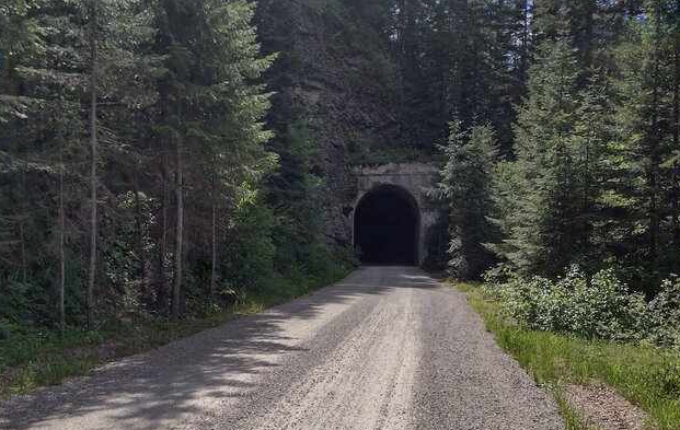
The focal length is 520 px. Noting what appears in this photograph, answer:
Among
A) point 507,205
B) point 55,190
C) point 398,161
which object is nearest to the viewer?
point 55,190

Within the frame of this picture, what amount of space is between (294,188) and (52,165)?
15207 mm

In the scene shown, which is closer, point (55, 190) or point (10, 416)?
point (10, 416)

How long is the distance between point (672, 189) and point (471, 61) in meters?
28.7

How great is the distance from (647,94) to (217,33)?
40.3ft

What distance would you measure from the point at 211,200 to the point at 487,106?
30251 millimetres

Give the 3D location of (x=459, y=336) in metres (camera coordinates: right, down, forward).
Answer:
(2.59, 2.65, 11.33)

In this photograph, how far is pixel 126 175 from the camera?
14253 mm

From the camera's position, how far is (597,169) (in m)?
15.8

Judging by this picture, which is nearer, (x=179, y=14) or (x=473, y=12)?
(x=179, y=14)

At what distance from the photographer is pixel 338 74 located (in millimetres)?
42268

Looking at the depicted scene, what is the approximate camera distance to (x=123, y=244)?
15.3m

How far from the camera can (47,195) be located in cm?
1178

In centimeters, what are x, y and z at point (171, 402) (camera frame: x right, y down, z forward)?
(-208, 231, 633)

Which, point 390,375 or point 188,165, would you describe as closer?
point 390,375

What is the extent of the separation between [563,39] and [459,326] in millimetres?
15323

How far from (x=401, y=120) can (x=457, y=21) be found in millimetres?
9633

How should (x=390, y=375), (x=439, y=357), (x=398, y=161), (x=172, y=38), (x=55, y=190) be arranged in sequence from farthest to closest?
(x=398, y=161), (x=172, y=38), (x=55, y=190), (x=439, y=357), (x=390, y=375)

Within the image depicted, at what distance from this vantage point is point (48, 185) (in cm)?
1187

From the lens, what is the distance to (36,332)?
33.4 feet

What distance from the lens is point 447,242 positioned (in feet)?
110

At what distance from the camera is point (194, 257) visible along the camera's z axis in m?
17.5

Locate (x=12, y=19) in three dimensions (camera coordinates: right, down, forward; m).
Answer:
(-5.59, -3.34, 8.77)
